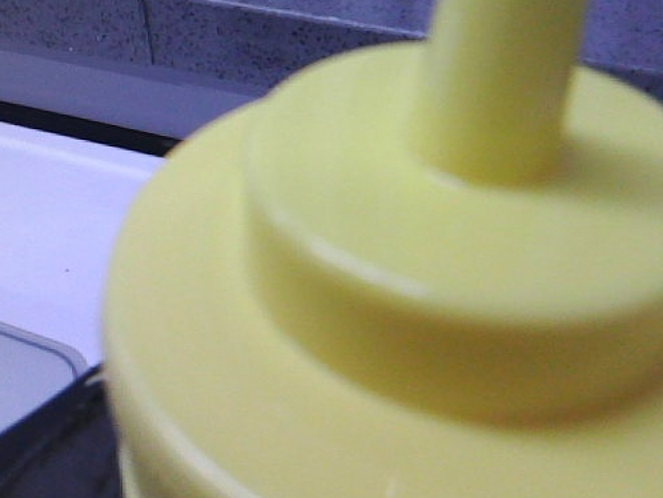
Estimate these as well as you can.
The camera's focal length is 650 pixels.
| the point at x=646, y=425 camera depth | 0.053 metres |
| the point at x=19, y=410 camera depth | 0.198 metres |
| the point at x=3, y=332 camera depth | 0.222 metres |
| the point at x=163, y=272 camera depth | 0.070 metres |
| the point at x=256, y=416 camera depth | 0.056 metres |
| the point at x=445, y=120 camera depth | 0.060 metres |
